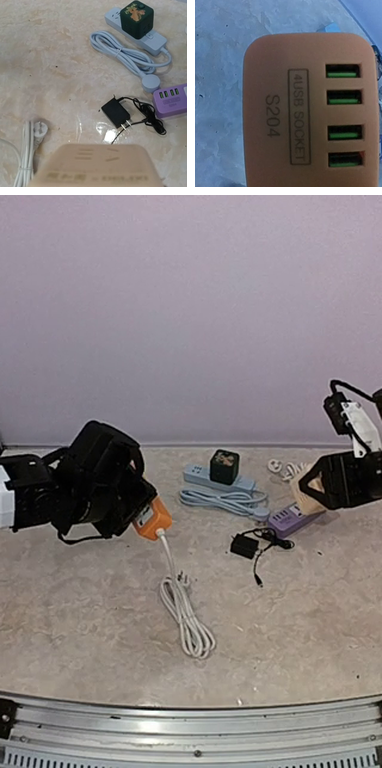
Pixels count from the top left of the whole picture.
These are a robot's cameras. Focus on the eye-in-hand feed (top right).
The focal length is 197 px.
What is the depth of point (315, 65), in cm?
6.6
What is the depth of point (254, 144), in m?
0.07
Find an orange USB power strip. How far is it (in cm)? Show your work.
Position in the image: (310, 137)
Endpoints: (244, 142), (378, 138)
Apparent size = √((378 - 244)² + (142 - 138)²) = 134 px
Physical size ≈ 4.7 cm
Depth = focal length × physical size / apparent size = 197 × 4.7 / 134 = 6.9 cm
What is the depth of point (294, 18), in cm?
32.8
